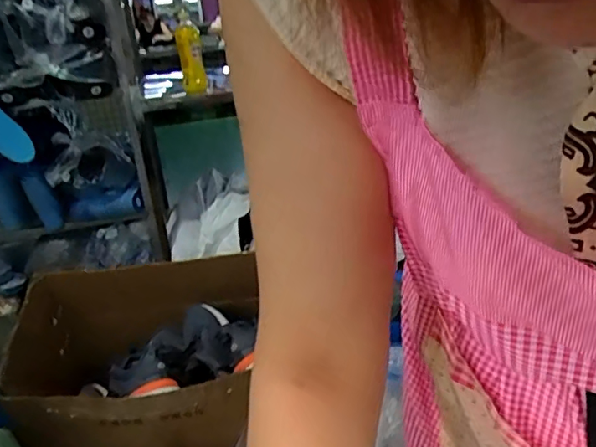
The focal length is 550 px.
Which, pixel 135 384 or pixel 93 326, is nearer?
pixel 135 384

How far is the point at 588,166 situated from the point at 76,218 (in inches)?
62.19

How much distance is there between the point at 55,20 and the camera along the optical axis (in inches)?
55.88

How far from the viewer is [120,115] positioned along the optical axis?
161.5 cm

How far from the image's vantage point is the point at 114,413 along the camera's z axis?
3.240 ft

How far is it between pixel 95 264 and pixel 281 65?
154.9cm

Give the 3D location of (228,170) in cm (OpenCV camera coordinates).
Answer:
(-25.1, -19.3, 197.8)

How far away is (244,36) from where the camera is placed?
25.8cm

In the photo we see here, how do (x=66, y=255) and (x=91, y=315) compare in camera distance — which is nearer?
(x=91, y=315)

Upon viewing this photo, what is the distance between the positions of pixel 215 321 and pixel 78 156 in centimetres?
74.8

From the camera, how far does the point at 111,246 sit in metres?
1.696

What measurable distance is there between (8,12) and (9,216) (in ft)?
2.143

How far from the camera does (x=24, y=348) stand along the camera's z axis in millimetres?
1279

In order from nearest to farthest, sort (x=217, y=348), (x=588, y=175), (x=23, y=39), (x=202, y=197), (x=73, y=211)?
(x=588, y=175) → (x=217, y=348) → (x=23, y=39) → (x=73, y=211) → (x=202, y=197)

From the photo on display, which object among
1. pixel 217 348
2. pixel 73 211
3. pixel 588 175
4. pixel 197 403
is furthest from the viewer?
pixel 73 211

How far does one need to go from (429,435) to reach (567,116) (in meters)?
0.405

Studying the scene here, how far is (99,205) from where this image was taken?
1570mm

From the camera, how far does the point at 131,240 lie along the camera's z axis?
5.671 ft

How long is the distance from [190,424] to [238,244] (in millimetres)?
603

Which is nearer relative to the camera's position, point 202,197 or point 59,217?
point 59,217

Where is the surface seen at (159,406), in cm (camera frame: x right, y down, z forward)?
(-25.5, 33.6, 100.2)

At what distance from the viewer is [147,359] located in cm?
105.7

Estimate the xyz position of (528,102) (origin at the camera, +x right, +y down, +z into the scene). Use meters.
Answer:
(0.086, -0.045, 0.204)
